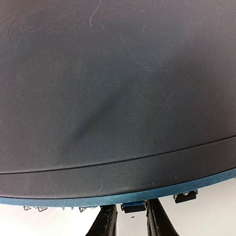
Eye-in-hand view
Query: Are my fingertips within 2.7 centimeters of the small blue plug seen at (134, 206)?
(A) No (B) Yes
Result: (B) Yes
